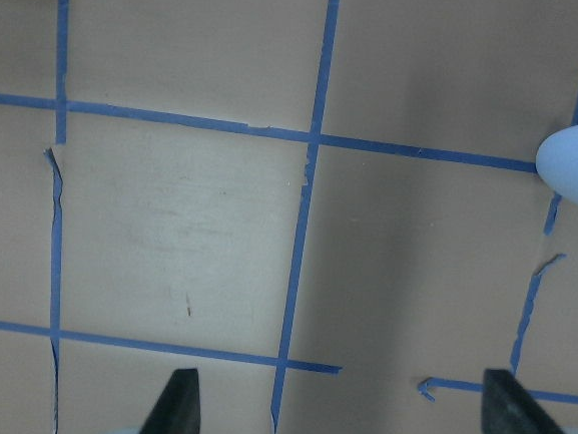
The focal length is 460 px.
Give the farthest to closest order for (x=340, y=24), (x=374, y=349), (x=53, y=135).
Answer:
(x=374, y=349), (x=53, y=135), (x=340, y=24)

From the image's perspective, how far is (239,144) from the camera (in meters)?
0.44

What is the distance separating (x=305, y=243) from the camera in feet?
1.51

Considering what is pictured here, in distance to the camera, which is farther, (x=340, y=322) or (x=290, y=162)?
(x=340, y=322)

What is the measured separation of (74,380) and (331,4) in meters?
0.46

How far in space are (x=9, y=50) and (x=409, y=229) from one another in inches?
16.16

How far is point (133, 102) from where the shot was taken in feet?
1.44

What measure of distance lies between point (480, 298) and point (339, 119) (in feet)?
0.75

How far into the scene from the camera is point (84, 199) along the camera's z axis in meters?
0.46

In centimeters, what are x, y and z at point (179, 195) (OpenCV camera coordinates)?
(-10.6, -2.1, 45.5)

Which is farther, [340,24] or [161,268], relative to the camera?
[161,268]

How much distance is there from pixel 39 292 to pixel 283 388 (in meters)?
0.27

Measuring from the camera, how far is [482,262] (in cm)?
45.8

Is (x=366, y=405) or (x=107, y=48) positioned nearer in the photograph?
(x=107, y=48)

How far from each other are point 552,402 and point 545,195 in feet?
0.74

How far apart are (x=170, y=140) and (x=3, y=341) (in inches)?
11.11

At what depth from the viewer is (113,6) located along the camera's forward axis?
420 mm

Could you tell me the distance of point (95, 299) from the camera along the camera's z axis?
48.3 centimetres

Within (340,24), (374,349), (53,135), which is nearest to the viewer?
(340,24)

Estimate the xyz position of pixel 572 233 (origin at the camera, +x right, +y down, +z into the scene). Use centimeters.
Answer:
(27.8, 1.6, 44.8)

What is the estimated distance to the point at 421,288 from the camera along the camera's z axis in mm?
466

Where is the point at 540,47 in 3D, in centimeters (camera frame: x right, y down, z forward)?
(22.7, -15.3, 41.2)

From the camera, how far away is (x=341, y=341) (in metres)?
0.48
